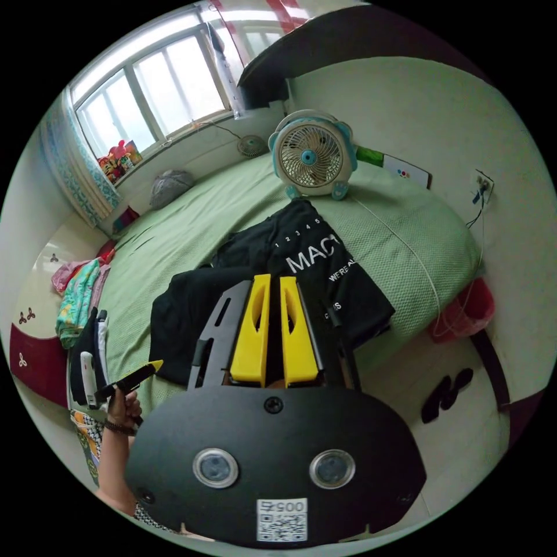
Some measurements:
The spot at pixel column 331, row 187 is at a depth of 43 cm.
The scene depth at the spot at pixel column 390, row 292 is 27 cm.
From the viewpoint of this photo, the spot at pixel column 407, row 262 is 29 cm away.
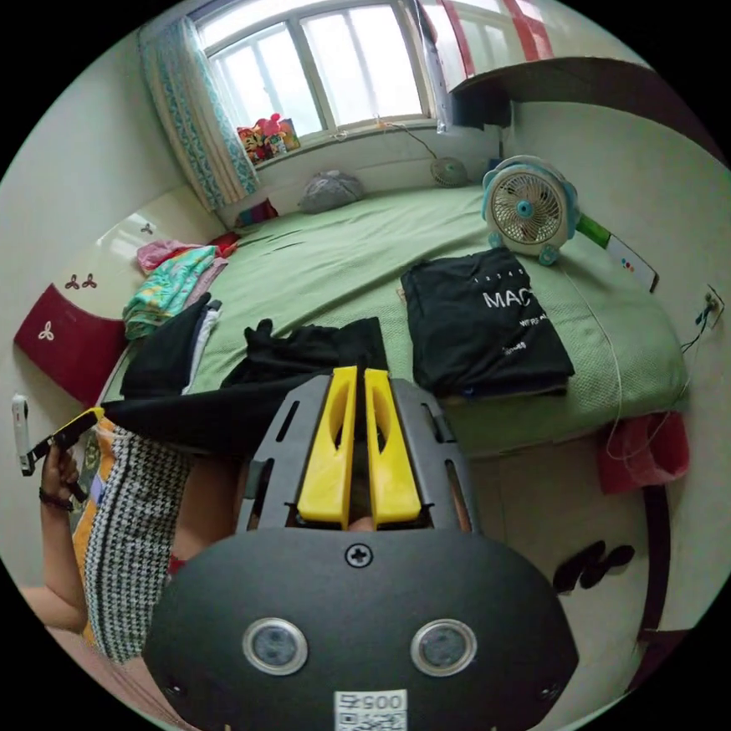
The spot at pixel column 392, row 324 is at a depth of 47 cm.
The scene depth at the spot at pixel column 412, row 489 is 6 cm.
From the viewpoint of this photo, the spot at pixel column 336, row 293 is 59 cm away.
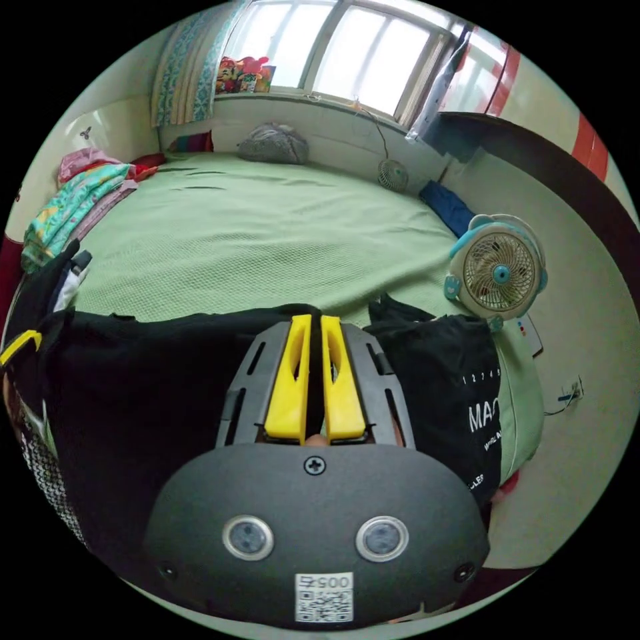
The spot at pixel column 351, row 313 is at a depth of 29 cm.
The scene depth at the spot at pixel column 389, row 315 is 28 cm.
From the viewpoint of this photo, the spot at pixel column 443, row 301 is 40 cm away.
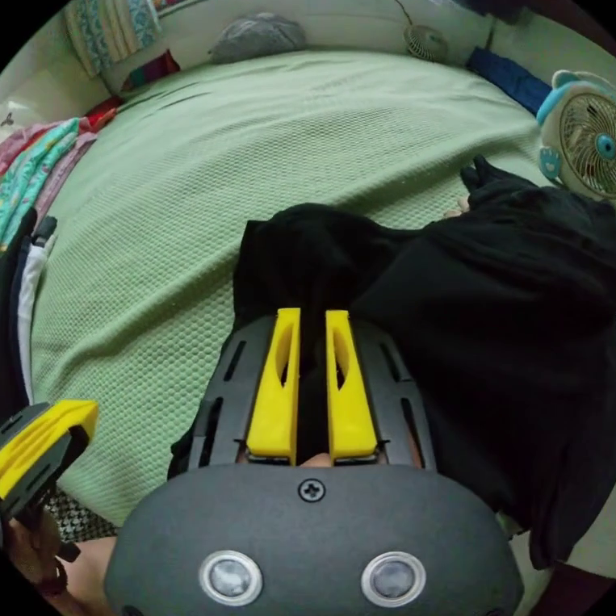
The spot at pixel column 140, row 368 is at a depth of 16 cm.
The scene depth at the spot at pixel column 142, row 240 is 20 cm.
From the viewpoint of this photo, the spot at pixel column 341, row 461 is 6 cm away.
